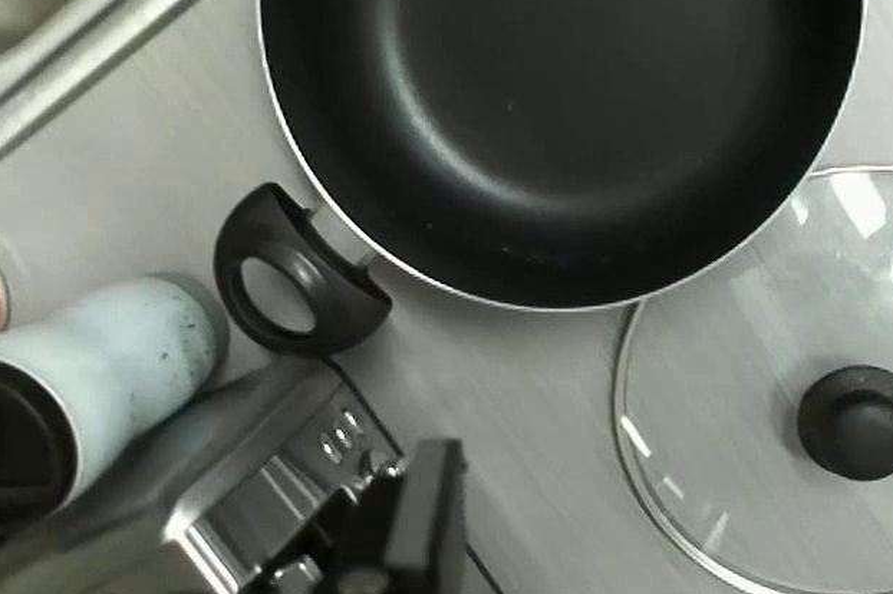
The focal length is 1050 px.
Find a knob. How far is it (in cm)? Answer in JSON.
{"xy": [859, 422], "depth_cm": 51.8}
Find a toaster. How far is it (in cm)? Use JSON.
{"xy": [204, 485], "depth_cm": 48.1}
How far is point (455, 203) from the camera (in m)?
0.55
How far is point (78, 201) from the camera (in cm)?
61.6
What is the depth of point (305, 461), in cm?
53.2
